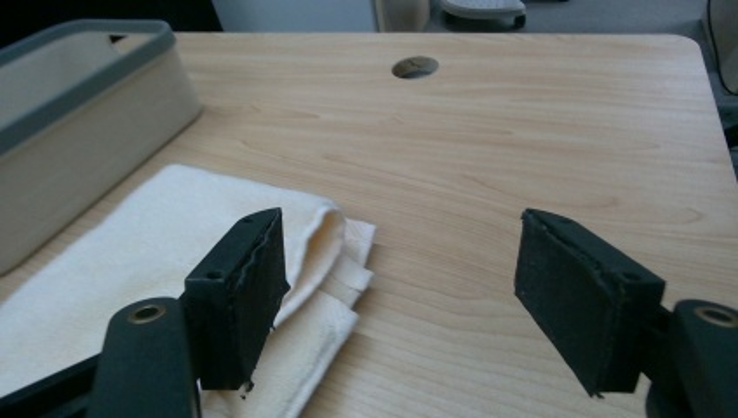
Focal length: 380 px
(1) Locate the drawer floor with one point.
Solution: I'd need a view that shows the drawer floor, and this one doesn't.
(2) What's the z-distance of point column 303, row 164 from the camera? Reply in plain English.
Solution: Roughly 315 millimeters.
